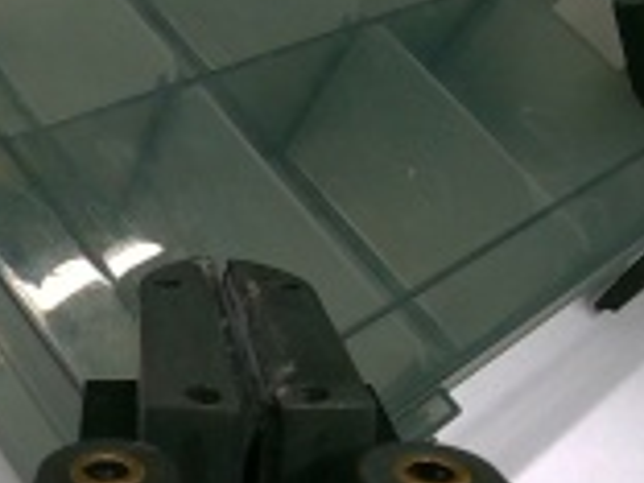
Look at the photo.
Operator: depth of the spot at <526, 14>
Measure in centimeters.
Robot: The camera is 21.8 centimeters from the spot at <526, 14>.
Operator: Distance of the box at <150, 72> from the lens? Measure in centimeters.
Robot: About 15.3 centimeters.
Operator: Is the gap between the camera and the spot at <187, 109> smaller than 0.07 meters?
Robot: No.
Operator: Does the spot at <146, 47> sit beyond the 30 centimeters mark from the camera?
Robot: No.
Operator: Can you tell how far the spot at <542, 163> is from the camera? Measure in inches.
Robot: It's 7.1 inches away.
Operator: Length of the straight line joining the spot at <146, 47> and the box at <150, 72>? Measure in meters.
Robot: Somewhere around 0.006 meters.
